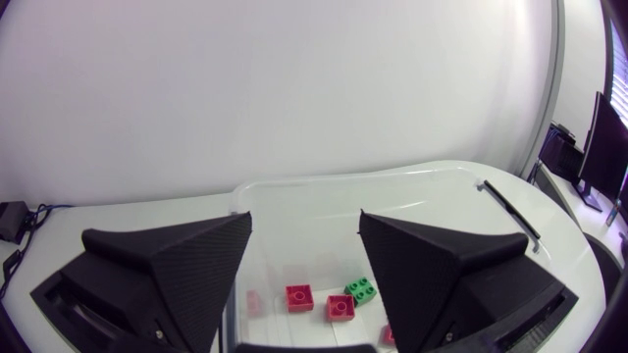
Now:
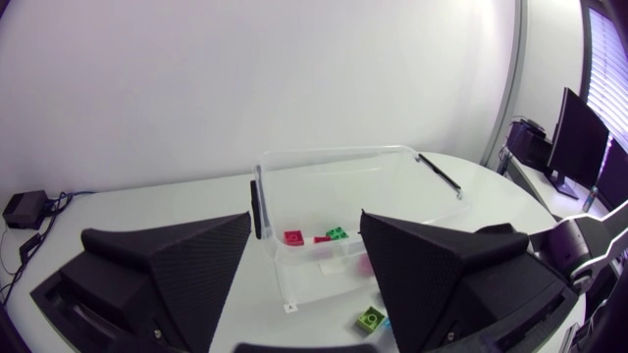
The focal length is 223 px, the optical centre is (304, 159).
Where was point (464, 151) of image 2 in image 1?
[494, 157]
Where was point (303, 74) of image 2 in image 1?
[318, 60]
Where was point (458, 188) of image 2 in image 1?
[537, 239]
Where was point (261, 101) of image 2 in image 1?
[260, 97]
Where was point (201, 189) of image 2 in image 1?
[185, 211]
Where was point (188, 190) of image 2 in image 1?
[170, 212]
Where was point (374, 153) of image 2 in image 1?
[424, 180]
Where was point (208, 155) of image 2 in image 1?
[194, 168]
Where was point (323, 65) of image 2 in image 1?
[344, 49]
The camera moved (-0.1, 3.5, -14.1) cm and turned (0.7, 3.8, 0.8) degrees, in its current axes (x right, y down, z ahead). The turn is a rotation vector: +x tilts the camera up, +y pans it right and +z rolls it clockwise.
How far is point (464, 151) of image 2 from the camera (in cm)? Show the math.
Same point in image 1: (494, 157)
Lens distortion: too large to triangulate
Depth ≈ 103.5 cm
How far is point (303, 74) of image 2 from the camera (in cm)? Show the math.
Same point in image 1: (318, 60)
Lens distortion: too large to triangulate
Depth ≈ 51.9 cm
